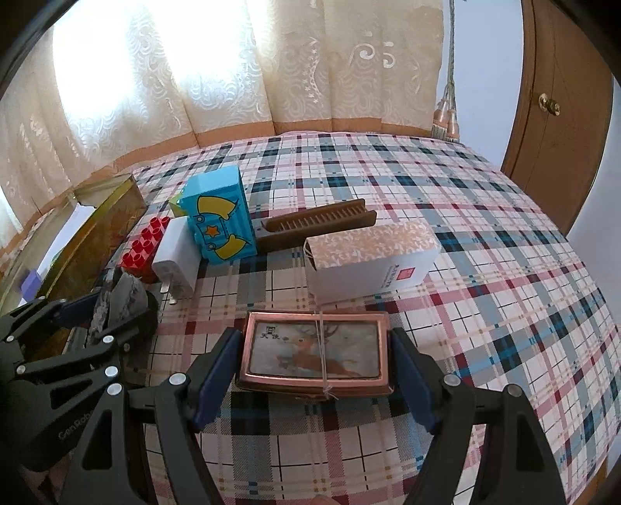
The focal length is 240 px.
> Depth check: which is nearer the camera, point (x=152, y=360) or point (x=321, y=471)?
point (x=321, y=471)
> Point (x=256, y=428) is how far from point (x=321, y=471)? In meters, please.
0.040
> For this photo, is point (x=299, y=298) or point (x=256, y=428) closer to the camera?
point (x=256, y=428)
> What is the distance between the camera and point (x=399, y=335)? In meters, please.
0.100
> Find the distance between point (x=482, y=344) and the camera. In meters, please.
0.122
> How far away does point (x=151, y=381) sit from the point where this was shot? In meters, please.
0.112
